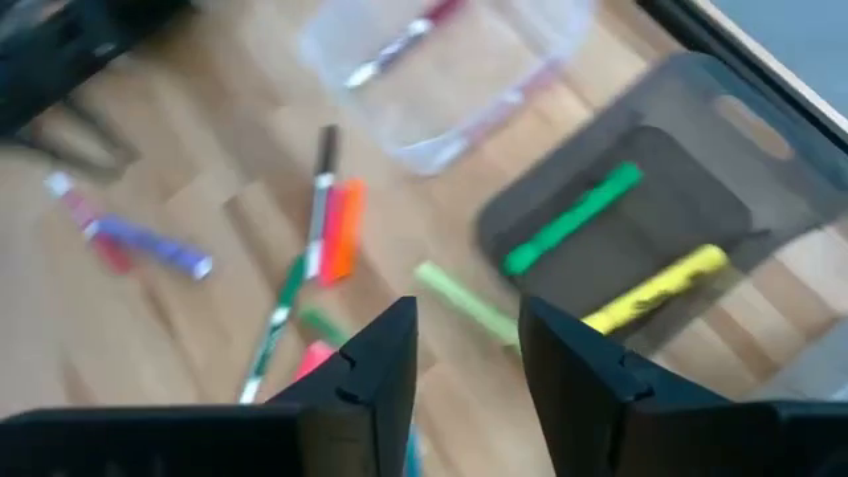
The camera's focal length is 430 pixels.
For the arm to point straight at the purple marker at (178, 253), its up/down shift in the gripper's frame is 91 millimetres down.
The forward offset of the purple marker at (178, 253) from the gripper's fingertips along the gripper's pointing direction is 256 millimetres.
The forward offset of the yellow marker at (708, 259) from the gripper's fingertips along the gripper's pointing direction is 182 millimetres.
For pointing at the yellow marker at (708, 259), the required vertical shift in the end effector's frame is down.
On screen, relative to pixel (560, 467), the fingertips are higher.
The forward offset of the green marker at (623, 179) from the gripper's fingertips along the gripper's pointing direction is 234 millimetres.
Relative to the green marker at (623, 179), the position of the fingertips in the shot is lower.
